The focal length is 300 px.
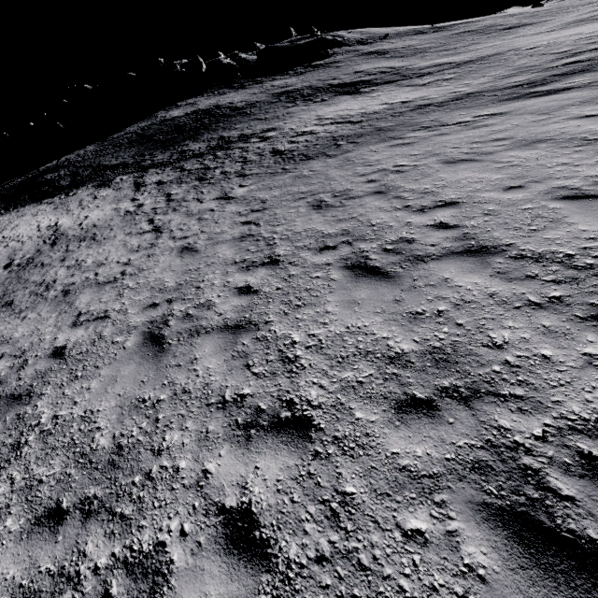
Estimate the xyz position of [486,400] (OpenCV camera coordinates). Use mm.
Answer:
(1843, 997, 2941)

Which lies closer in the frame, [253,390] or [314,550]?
[314,550]

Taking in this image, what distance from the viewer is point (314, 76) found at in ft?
132

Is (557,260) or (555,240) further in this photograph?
(555,240)

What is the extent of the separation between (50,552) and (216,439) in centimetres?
182

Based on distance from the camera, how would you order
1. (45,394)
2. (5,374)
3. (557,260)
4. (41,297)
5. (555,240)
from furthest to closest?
1. (41,297)
2. (5,374)
3. (45,394)
4. (555,240)
5. (557,260)

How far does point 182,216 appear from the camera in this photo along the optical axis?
12.5 meters

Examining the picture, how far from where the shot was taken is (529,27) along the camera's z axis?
38.9m

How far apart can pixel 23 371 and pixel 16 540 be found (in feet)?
12.8

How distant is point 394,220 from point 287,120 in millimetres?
23281

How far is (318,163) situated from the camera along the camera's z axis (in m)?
13.2

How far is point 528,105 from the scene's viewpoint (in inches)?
460

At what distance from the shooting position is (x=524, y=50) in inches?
933

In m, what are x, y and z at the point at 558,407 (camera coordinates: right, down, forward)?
(2.35, 0.98, 2.71)

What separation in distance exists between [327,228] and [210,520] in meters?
6.16

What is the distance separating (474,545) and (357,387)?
5.35 ft

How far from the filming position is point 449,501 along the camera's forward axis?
239 centimetres

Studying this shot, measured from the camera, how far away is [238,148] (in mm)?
21531

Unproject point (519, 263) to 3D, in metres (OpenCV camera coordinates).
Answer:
(3.24, -0.51, 4.39)

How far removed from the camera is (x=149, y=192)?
1858cm

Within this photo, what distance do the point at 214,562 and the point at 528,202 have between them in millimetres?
7269

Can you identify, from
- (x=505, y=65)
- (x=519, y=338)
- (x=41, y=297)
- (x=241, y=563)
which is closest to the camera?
(x=241, y=563)

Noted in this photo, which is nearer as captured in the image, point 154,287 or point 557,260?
point 557,260
